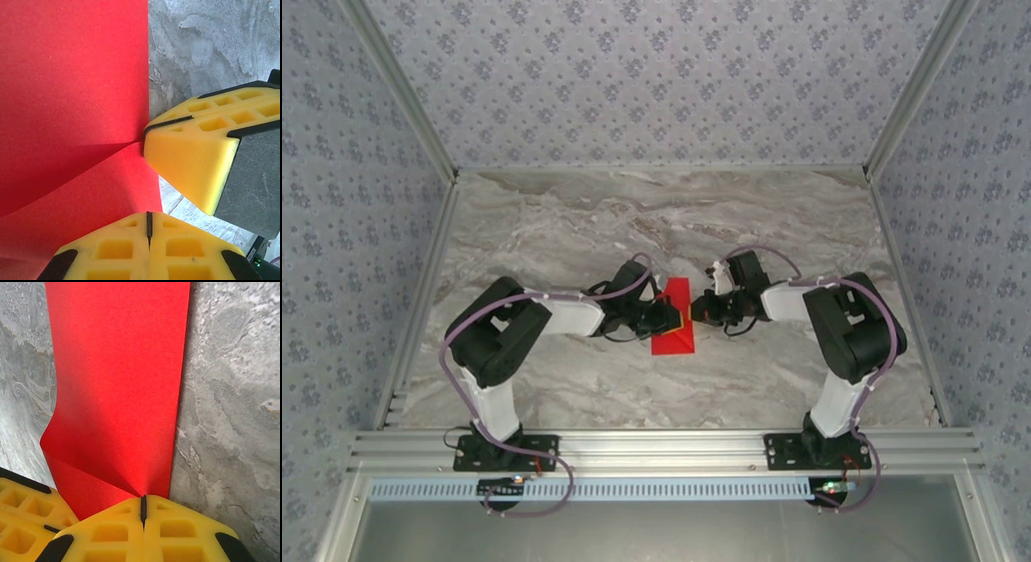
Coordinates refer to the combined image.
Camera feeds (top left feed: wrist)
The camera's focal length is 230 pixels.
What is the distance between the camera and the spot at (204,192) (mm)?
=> 86
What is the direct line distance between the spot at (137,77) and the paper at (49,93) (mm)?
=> 40
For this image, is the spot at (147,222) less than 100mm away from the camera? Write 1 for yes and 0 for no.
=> 1
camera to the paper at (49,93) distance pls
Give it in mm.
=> 72
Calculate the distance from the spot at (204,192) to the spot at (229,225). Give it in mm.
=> 192
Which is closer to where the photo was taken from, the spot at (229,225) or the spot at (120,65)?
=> spot at (120,65)
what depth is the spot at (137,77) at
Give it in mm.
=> 98
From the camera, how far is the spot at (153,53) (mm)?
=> 102
